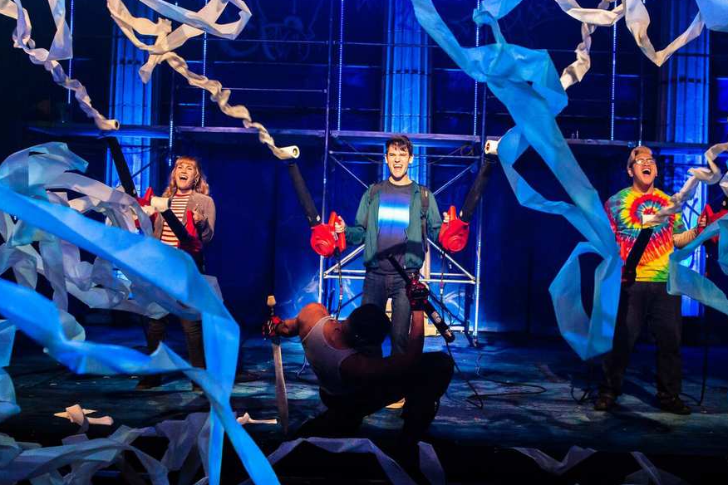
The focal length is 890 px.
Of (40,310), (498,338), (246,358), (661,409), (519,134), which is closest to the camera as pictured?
(40,310)

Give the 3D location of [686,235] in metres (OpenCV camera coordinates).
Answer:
(1.86, -0.04, 5.03)

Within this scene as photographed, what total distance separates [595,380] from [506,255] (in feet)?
10.9

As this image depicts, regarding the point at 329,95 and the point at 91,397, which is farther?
the point at 329,95

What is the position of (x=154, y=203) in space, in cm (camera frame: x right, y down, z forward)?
(-125, -23, 534)

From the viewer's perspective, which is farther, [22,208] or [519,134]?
[519,134]

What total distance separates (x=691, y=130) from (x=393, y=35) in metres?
3.24

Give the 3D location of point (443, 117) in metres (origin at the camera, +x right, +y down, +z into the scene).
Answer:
(0.85, -1.34, 9.46)

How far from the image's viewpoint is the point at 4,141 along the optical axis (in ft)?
26.1

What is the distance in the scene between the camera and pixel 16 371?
6.13 m

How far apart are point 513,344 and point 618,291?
7317 millimetres

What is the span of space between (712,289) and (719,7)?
0.58 m

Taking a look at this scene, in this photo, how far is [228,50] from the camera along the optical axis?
31.6 feet

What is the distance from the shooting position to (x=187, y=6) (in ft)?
29.9

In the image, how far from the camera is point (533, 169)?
9.39 meters

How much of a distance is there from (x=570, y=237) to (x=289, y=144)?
10.4ft

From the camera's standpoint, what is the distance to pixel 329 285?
918 cm

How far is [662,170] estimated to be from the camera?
8.73 meters

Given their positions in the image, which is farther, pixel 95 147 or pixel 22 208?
pixel 95 147

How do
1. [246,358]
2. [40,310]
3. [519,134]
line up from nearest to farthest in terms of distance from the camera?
[40,310], [519,134], [246,358]

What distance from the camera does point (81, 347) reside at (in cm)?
116

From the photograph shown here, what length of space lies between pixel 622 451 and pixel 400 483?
42.5 inches

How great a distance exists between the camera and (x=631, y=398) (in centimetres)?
550
